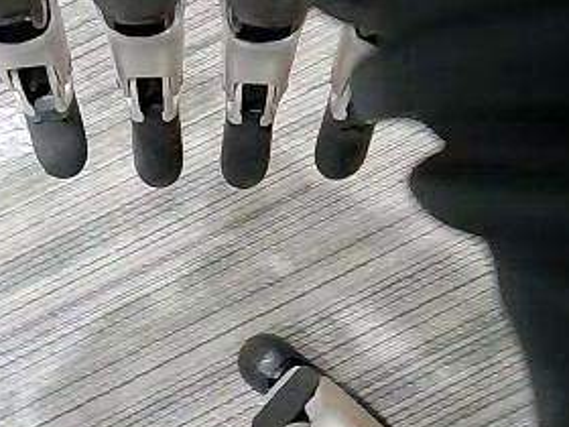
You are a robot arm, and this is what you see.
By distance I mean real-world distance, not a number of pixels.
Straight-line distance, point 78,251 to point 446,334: 36 centimetres.
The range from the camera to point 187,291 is 57 centimetres.
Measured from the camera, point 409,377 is 58 centimetres away.
